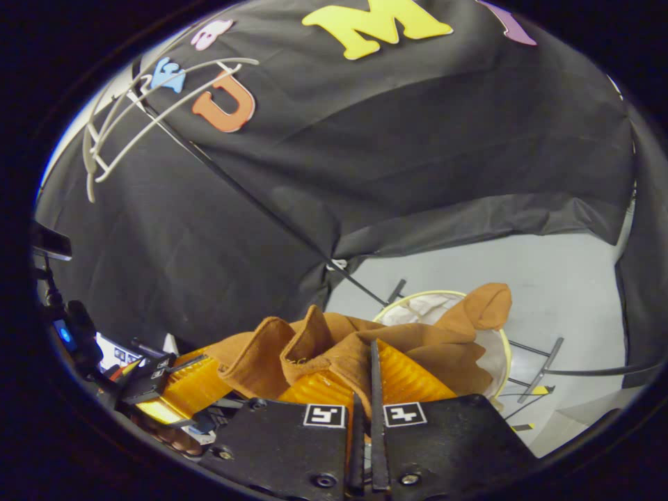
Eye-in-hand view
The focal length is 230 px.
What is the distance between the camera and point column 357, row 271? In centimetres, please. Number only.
152.2
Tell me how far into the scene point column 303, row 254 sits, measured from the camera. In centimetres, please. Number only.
120.6
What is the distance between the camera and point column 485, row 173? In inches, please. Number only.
28.7
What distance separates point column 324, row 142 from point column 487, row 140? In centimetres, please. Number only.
62.6
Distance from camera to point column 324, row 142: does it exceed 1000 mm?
No
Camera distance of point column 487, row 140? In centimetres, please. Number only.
58.3
